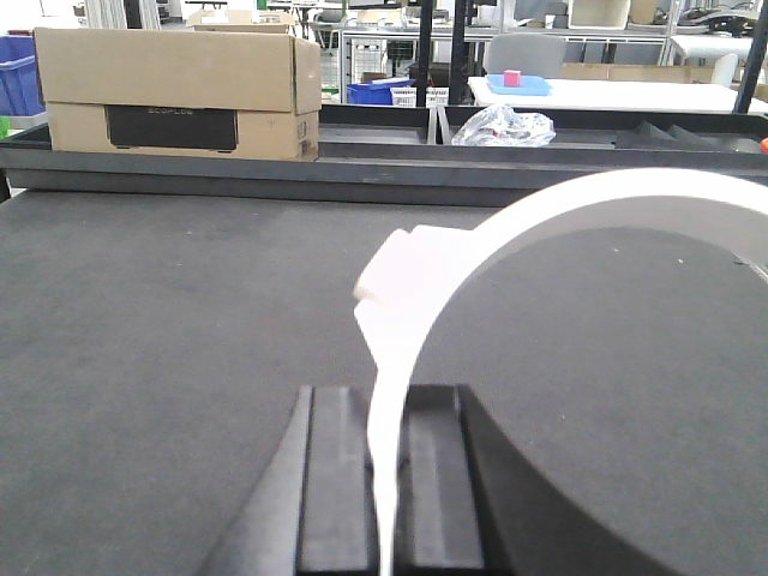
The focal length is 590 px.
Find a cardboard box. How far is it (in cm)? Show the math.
Location: (168, 91)
Edges: (42, 89), (321, 98)
Apparent size = sqrt((321 - 42)^2 + (98 - 89)^2) = 279 px
Real size ≈ 50.3 cm
Distance from the camera = focal length * real size / apparent size = 590 * 50.3 / 279 = 106.4 cm
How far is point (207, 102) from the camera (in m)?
1.08
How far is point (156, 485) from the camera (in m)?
0.47
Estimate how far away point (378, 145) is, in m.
1.28
